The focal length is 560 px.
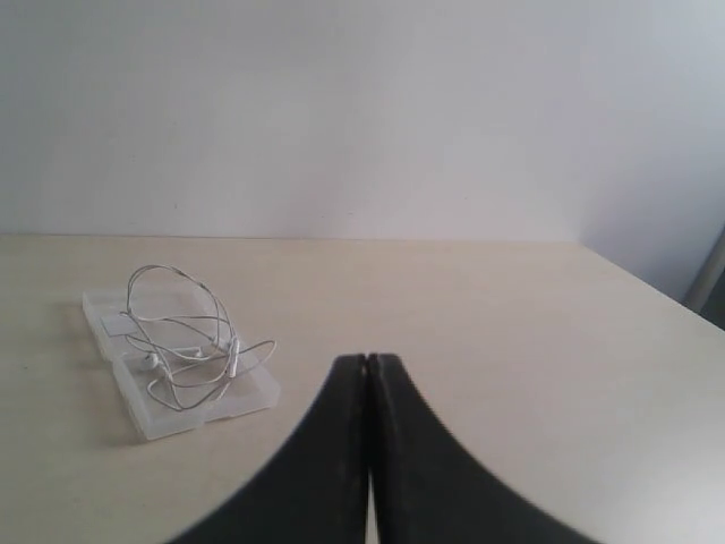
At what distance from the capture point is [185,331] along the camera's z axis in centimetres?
53.1

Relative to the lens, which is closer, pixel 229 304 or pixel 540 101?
pixel 229 304

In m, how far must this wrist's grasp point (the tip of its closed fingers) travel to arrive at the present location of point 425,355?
0.496

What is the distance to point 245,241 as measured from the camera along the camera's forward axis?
28.97 inches

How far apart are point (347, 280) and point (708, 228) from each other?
1.079 meters

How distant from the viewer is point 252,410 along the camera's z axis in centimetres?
46.1

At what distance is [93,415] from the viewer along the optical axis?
0.415 metres

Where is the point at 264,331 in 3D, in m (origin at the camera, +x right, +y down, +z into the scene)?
(-0.097, 0.086, 0.566)

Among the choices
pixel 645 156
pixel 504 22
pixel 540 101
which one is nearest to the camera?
pixel 504 22

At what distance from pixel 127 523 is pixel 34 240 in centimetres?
37.6

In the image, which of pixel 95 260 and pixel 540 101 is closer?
pixel 95 260

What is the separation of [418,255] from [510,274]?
0.497 feet

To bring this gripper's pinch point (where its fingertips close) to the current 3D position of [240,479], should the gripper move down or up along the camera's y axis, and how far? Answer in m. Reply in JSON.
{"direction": "down", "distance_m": 0.133}

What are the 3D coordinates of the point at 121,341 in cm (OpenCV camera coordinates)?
(-21.0, 8.3, 49.4)

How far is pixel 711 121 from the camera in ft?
3.727

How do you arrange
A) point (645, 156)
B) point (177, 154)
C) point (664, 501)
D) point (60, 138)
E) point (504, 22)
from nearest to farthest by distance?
point (664, 501), point (60, 138), point (177, 154), point (504, 22), point (645, 156)

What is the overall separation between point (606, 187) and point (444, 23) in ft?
1.762

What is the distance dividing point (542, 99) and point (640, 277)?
65.7 centimetres

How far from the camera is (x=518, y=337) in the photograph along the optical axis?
69.5 cm

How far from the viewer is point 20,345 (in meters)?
0.460

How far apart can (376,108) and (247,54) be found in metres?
0.191

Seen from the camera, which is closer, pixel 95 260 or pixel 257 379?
pixel 257 379

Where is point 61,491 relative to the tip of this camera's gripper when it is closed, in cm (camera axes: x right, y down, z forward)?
(-18.9, 12.2, 23.5)

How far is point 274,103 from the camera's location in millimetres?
675

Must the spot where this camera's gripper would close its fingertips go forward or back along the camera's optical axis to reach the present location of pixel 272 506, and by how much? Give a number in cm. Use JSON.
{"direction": "back", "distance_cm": 5.4}

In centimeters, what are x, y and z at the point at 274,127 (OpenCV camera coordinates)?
(-10.6, -14.8, 69.1)

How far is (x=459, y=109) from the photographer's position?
0.814 m
